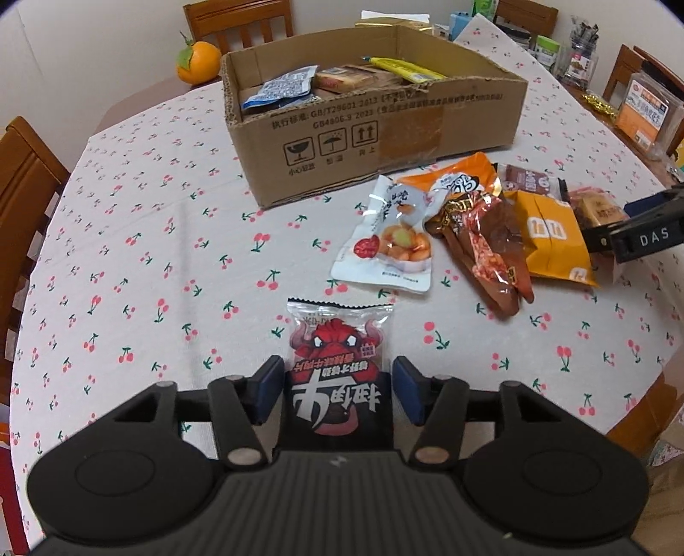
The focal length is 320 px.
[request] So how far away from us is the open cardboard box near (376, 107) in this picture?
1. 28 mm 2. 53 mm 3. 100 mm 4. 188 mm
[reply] 4
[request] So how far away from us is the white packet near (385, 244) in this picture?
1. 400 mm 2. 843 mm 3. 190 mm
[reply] 3
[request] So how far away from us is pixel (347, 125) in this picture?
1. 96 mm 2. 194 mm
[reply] 2
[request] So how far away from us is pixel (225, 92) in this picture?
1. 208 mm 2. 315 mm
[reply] 1
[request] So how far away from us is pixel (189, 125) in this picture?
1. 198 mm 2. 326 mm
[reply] 2
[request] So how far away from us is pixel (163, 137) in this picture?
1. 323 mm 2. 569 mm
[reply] 1
